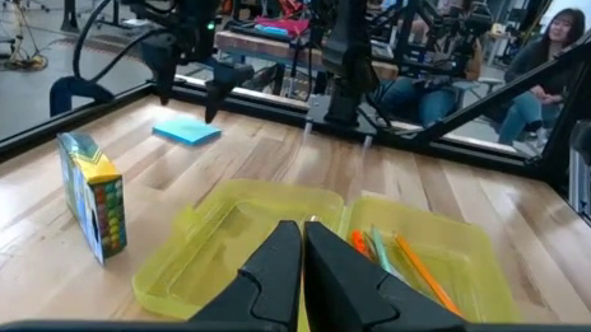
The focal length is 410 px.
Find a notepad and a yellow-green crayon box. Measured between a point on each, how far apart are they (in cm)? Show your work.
Notepad: pixel (186, 130), depth ≈ 62.0 cm
Yellow-green crayon box: pixel (93, 179), depth ≈ 31.3 cm
Difference across the image ≈ 6.8 cm
Depth difference = 62.0 − 31.3 = 30.7 cm
Straight-line distance = √(difference across the image² + depth difference²) = √(6.8² + 30.7²) = 31.4 cm
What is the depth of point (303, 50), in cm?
164.1
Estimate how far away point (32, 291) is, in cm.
30.4
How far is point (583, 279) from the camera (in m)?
0.43
